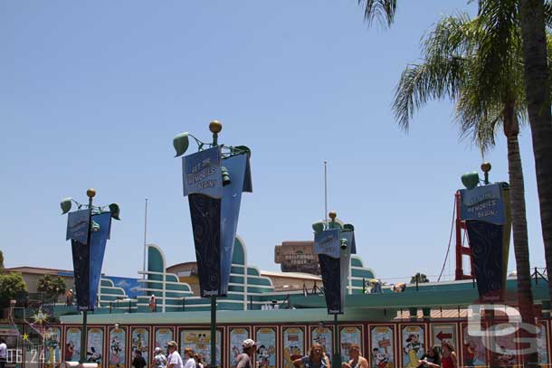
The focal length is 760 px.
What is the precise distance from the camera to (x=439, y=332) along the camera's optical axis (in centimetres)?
2191

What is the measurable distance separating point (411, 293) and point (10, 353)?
1618 centimetres

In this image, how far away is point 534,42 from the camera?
11523mm

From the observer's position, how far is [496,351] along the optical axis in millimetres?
19172

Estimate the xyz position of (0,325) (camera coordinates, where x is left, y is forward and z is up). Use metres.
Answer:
(11.47, 31.81, -5.91)

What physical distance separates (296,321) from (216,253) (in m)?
11.9

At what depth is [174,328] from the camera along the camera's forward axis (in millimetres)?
25906

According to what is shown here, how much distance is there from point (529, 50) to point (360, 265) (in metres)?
22.5

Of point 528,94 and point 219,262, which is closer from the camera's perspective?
point 528,94

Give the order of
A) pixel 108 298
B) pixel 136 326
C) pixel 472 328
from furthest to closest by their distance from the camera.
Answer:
pixel 108 298 → pixel 136 326 → pixel 472 328

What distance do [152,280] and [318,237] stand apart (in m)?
14.3

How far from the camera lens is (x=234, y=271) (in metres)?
33.1

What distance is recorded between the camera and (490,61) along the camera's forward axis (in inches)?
530

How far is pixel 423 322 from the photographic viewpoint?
22.3 metres

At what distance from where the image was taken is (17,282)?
2891 inches

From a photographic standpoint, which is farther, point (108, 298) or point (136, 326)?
point (108, 298)

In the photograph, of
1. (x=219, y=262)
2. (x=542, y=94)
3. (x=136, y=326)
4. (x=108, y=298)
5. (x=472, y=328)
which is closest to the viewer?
(x=542, y=94)

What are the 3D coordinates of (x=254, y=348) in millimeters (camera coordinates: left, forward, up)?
(325, 11695, -2520)

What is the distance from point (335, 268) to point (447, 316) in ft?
25.1

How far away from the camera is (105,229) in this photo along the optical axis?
2191 centimetres

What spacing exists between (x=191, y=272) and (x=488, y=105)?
42.2 metres

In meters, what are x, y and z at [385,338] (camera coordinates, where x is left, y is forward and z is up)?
(-3.31, 22.98, -4.65)

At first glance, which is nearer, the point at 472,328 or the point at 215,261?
the point at 215,261
